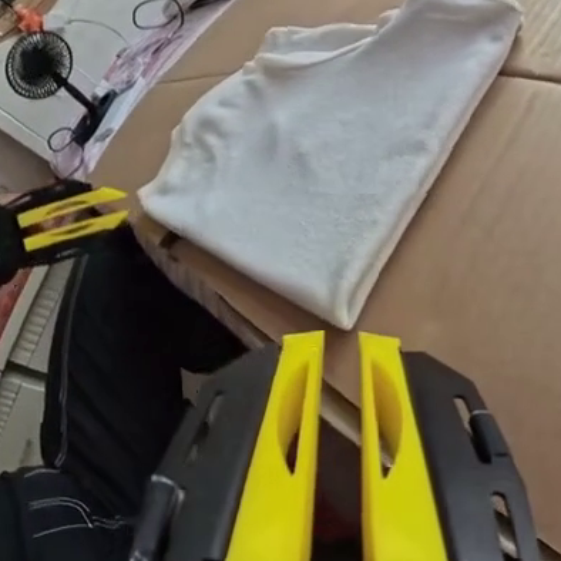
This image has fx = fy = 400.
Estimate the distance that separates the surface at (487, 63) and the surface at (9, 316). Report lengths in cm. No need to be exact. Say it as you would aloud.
one hundred forty centimetres
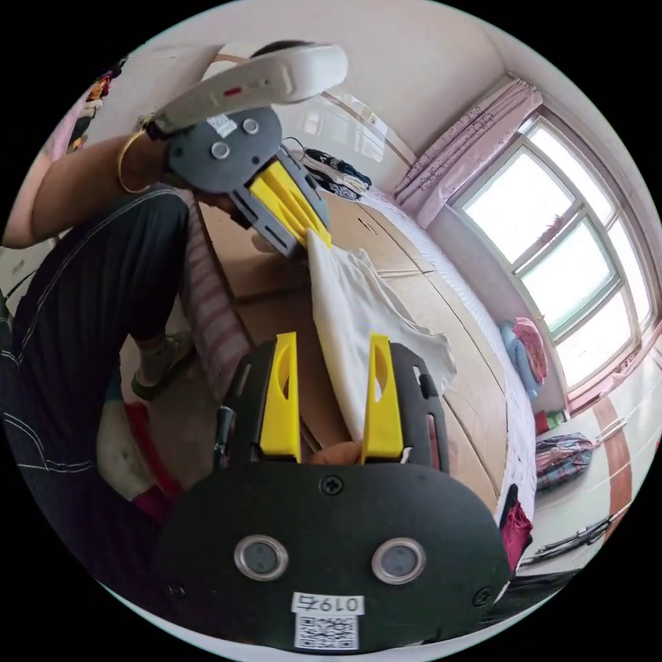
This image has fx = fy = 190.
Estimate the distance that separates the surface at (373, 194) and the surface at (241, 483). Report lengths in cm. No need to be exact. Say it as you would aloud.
one hundred ninety-nine centimetres
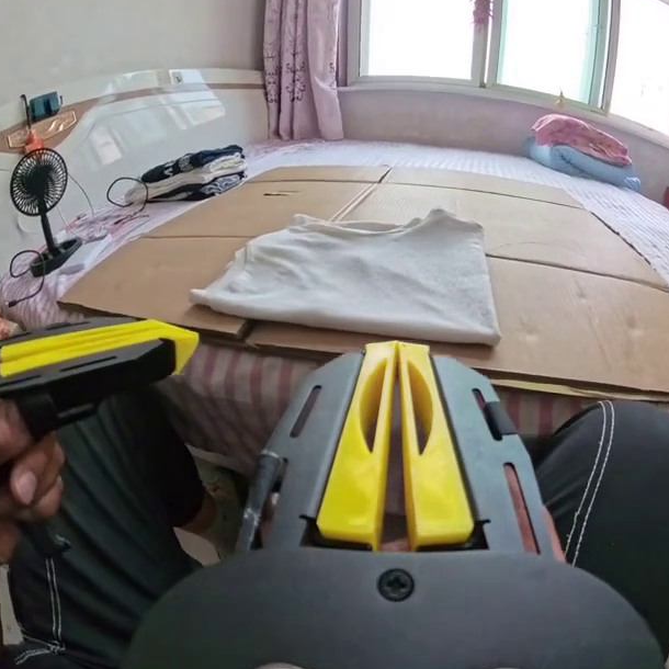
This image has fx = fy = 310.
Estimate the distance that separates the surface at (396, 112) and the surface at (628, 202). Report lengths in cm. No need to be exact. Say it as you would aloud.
one hundred ninety-one centimetres
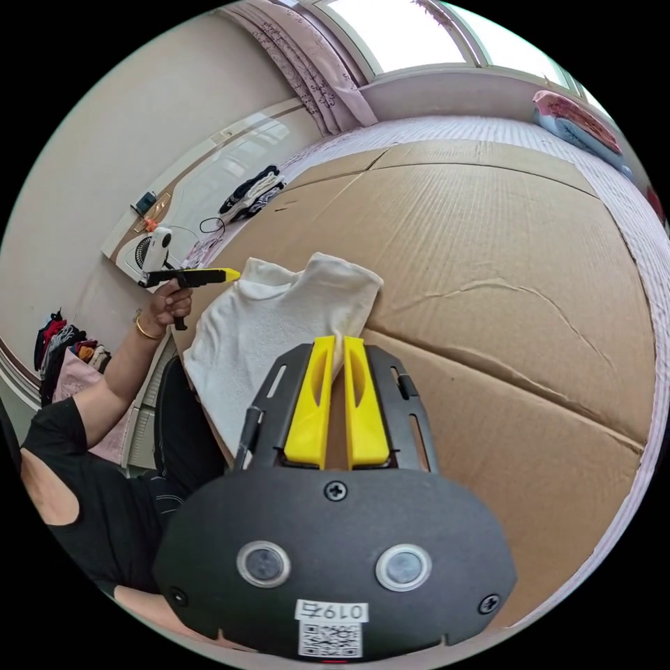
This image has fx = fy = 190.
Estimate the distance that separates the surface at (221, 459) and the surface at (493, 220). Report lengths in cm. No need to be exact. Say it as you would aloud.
ninety-seven centimetres
